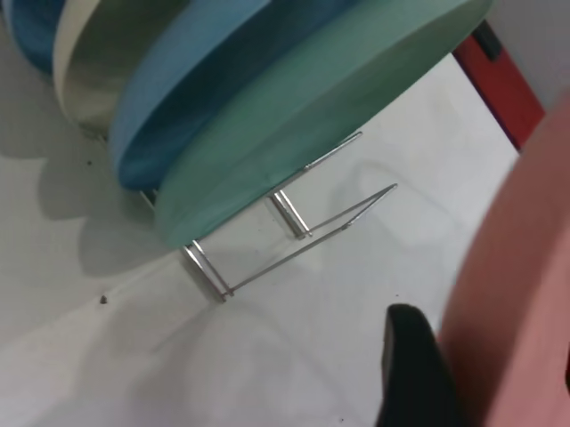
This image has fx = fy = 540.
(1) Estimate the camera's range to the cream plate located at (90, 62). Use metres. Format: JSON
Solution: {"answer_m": 0.273}
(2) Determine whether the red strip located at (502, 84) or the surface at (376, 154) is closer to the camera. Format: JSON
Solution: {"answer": "surface at (376, 154)"}
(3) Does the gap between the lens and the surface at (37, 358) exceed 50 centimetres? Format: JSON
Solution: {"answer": false}
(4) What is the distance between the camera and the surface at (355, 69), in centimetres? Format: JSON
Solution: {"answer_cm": 18.6}
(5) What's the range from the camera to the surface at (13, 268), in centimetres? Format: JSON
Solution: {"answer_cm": 27.8}
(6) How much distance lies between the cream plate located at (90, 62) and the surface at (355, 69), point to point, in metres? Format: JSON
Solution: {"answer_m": 0.152}
